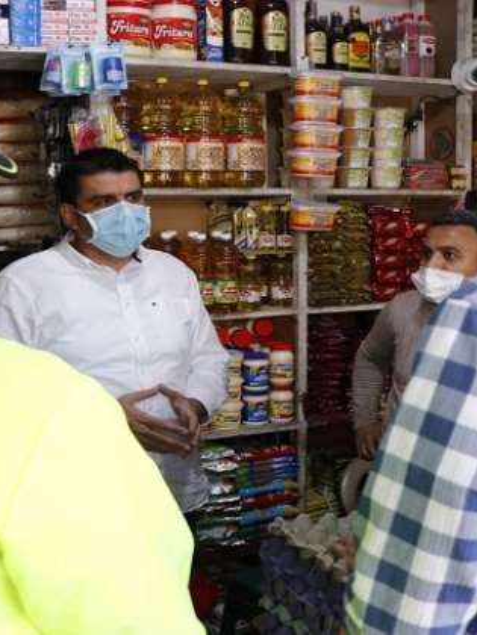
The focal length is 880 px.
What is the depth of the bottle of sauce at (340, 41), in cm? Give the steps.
Endpoints: (338, 12), (339, 69)
Actual size ≈ 24.9 cm
Apparent size = √((339 - 338)² + (69 - 12)²) = 57 px
Distance from the camera = focal length · actual size / apparent size = 880 · 24.9 / 57 = 384.4 cm
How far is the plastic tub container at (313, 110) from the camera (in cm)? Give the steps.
Endpoints: (291, 108), (339, 108)
Actual size ≈ 19.9 cm
Apparent size = 339 - 291 = 48 px
Distance from the camera = focal length · actual size / apparent size = 880 · 19.9 / 48 = 364.8 cm
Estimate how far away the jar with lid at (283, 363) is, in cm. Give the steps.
Endpoints: (281, 342), (280, 389)
Actual size ≈ 20.4 cm
Apparent size = √((281 - 280)² + (389 - 342)²) = 47 px
Distance from the camera = focal length · actual size / apparent size = 880 · 20.4 / 47 = 382.0 cm
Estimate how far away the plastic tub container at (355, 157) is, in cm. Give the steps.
Endpoints: (339, 158), (371, 158)
Actual size ≈ 14.1 cm
Apparent size = 371 - 339 = 32 px
Distance from the camera = focal length · actual size / apparent size = 880 · 14.1 / 32 = 387.8 cm
